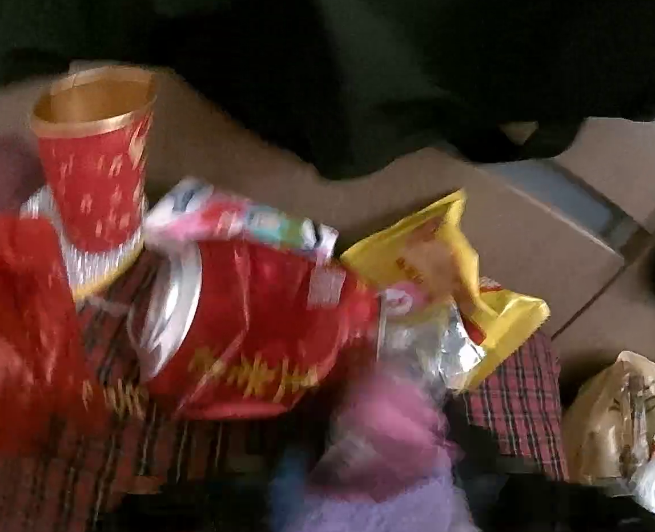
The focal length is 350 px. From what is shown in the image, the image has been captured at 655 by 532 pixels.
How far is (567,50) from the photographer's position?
0.309 feet

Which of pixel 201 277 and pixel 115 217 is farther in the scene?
pixel 115 217

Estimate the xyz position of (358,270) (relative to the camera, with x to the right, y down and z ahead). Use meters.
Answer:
(0.019, 0.003, 0.214)

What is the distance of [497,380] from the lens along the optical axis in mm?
200

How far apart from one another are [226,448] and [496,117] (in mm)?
190

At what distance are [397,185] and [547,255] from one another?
11.6 cm

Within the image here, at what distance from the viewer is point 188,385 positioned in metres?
0.12

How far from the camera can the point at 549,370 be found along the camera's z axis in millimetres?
215

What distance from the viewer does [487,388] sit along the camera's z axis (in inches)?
7.62

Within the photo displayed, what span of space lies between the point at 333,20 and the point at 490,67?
0.217 feet

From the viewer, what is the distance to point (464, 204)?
19.9 cm

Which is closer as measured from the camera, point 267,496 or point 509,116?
point 267,496

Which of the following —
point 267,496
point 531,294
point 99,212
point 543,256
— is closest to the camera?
point 267,496

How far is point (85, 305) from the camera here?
160mm

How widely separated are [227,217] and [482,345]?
0.517 feet

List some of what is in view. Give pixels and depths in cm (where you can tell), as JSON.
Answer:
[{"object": "pink wrapper", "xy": [389, 427]}, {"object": "red can", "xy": [258, 330], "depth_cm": 13.3}, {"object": "red paper cup", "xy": [92, 170], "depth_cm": 12.6}, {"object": "black garment", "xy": [378, 33], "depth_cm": 10.4}, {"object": "yellow snack bag", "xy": [435, 262], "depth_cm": 18.1}]

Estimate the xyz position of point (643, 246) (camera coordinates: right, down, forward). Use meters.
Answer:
(0.227, -0.023, 0.178)

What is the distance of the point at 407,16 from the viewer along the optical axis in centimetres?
10.5
